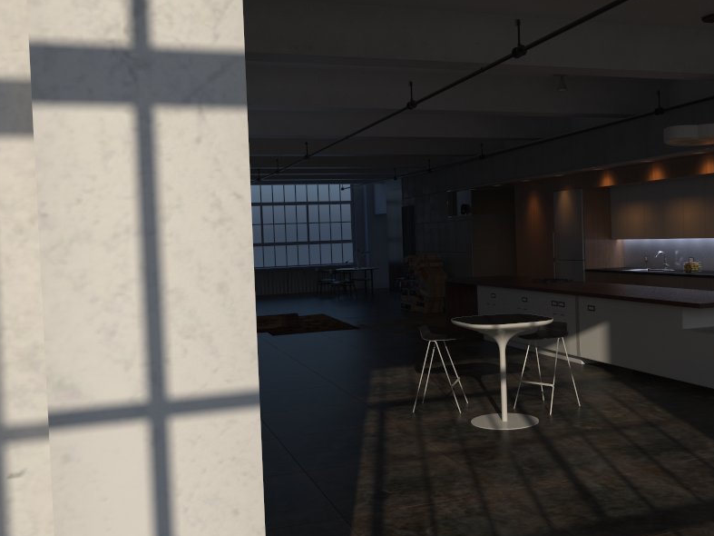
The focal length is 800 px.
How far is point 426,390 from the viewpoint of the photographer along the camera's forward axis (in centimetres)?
900

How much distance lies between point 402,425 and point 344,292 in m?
17.9

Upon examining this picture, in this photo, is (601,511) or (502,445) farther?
(502,445)

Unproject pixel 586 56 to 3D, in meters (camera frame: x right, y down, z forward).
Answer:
(2.46, -2.27, 8.43)

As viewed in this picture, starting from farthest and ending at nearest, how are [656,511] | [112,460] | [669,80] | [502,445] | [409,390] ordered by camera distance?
[669,80] → [409,390] → [502,445] → [656,511] → [112,460]

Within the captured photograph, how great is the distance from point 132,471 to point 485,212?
52.8ft

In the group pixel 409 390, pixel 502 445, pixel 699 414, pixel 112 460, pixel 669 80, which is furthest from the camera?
pixel 669 80

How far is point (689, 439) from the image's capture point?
634cm

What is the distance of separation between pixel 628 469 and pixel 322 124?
9.18m

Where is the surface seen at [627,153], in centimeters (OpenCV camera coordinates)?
(398, -169, 1154)

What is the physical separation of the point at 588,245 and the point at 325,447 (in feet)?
27.4

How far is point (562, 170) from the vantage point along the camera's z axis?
43.8 feet

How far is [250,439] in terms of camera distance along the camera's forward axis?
1.71m

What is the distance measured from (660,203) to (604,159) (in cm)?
125

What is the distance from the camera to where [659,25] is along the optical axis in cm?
866

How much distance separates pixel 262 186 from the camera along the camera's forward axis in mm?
26631

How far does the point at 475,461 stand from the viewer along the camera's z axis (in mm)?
6095

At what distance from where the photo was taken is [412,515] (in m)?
5.00

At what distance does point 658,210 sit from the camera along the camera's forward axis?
12.5 metres

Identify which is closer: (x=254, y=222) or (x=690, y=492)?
(x=690, y=492)

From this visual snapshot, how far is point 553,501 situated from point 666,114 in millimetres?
7265

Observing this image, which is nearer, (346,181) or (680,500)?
(680,500)

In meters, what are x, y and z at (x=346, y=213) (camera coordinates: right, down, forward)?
(-0.36, -1.87, 27.43)
